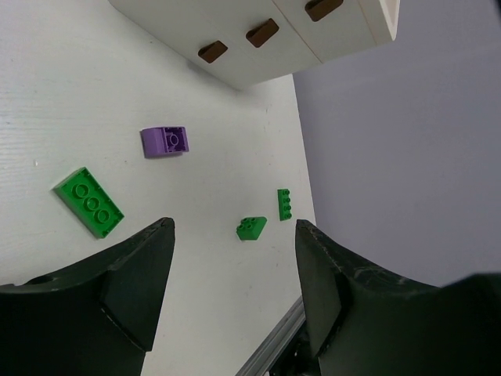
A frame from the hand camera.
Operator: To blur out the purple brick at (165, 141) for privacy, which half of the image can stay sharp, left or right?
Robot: Right.
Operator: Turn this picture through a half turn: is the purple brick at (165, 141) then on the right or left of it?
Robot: Right.
